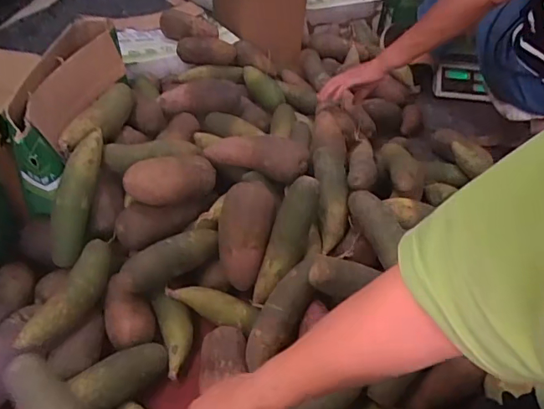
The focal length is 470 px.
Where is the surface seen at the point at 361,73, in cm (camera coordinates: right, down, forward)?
(18.4, -27.0, 97.7)

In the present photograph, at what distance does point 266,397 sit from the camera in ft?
1.32

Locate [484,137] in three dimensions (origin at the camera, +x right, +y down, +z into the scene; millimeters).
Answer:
(554, -173, 1231)

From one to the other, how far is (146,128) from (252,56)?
488 millimetres

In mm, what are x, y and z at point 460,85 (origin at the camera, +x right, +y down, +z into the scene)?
(576, -364, 1443)

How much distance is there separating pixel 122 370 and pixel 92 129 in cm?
40.6

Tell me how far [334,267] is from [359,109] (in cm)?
58.4

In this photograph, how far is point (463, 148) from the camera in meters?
1.03

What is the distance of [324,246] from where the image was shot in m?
0.77

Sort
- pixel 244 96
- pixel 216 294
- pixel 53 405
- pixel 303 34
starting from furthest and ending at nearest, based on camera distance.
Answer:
pixel 303 34 → pixel 244 96 → pixel 216 294 → pixel 53 405

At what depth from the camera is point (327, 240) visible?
771mm

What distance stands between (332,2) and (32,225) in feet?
4.04

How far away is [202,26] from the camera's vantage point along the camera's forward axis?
4.239ft

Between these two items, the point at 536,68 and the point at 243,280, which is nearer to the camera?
the point at 243,280

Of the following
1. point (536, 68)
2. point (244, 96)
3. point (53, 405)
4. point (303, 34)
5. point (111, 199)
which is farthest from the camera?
point (303, 34)

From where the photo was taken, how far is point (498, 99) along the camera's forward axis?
1.01 metres

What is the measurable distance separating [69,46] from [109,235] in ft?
1.38

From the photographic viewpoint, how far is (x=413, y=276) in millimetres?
306

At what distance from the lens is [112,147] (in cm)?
81.0

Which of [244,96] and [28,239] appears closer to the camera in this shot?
[28,239]

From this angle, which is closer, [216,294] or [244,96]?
[216,294]

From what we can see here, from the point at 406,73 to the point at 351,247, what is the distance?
74.6 cm

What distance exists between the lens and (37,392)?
1.694 ft
